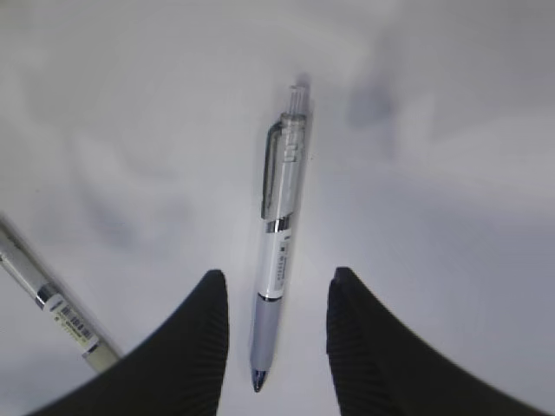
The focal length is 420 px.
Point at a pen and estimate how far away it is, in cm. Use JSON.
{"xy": [286, 134], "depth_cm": 17.8}
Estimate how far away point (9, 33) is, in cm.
19.7
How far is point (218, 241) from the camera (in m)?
0.204
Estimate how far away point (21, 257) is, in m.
0.228
